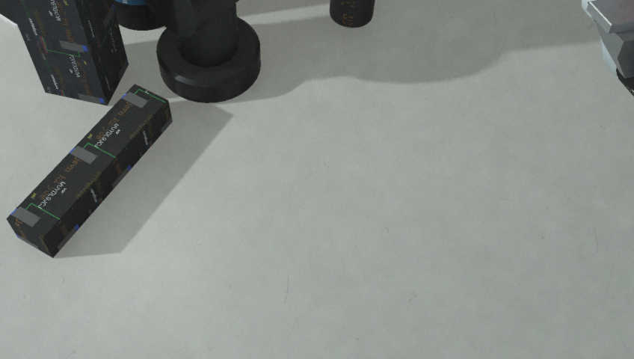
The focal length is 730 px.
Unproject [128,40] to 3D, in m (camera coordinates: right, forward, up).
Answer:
(-0.220, 0.846, 0.162)

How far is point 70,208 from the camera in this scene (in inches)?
26.59

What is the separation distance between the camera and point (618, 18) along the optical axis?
0.378 m

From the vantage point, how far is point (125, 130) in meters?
0.727

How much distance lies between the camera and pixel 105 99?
0.781 m

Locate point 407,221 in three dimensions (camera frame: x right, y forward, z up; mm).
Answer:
(90, 725, -42)

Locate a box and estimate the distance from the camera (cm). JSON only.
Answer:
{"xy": [90, 170], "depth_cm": 69.9}

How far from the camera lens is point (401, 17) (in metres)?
0.885

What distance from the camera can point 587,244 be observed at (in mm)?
718

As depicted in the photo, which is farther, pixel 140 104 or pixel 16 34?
pixel 16 34

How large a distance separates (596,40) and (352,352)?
49.8cm

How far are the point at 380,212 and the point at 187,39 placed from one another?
0.873 feet

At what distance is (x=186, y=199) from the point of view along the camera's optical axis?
2.391 feet

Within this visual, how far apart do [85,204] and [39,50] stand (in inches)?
6.72

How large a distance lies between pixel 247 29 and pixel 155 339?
0.359 meters

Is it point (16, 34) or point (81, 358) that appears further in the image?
point (16, 34)

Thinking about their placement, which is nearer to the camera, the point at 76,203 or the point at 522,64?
the point at 76,203

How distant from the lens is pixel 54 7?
2.225ft
